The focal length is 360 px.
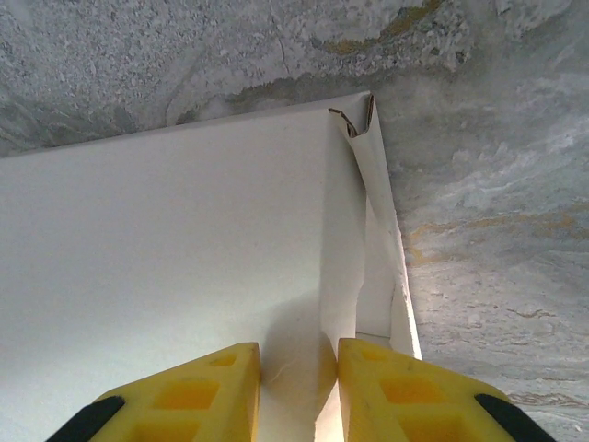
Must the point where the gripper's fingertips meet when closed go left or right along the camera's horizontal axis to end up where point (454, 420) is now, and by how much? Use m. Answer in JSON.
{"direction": "right", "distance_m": 0.025}

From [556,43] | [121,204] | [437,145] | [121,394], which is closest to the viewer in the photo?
[121,394]

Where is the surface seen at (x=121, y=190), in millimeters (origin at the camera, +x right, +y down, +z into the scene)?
(-68, -12, 138)

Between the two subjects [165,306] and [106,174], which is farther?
[106,174]

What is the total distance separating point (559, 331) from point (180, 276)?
0.492 feet

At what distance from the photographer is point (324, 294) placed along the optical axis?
9.8 centimetres

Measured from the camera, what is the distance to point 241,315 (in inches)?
4.13

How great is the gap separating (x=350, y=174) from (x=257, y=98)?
45 millimetres

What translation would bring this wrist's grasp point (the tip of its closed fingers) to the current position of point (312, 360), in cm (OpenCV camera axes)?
(0.3, 0.2, 0.2)

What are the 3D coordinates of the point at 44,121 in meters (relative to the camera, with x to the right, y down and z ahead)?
(-0.133, -0.053, 0.189)

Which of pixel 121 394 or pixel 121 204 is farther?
pixel 121 204

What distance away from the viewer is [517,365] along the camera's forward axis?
169 mm

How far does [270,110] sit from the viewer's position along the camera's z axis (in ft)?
0.37

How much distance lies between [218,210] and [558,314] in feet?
0.45

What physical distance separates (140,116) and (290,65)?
0.259ft

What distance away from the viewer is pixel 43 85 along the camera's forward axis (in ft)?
0.56

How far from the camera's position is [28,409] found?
15.4cm

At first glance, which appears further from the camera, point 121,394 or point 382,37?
point 382,37

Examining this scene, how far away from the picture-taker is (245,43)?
117mm

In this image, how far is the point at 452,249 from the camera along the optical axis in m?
0.14

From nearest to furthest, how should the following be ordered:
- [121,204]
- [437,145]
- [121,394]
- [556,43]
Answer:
[121,394], [556,43], [437,145], [121,204]

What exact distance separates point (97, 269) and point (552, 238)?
0.16m

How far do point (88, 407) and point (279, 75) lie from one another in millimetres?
105

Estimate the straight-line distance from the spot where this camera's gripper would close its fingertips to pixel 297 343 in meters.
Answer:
0.005

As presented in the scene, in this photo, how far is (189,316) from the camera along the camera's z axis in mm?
114

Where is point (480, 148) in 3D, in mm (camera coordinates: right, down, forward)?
(57, -22, 110)

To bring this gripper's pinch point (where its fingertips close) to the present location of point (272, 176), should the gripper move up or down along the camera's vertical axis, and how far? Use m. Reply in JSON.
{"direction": "up", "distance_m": 0.049}
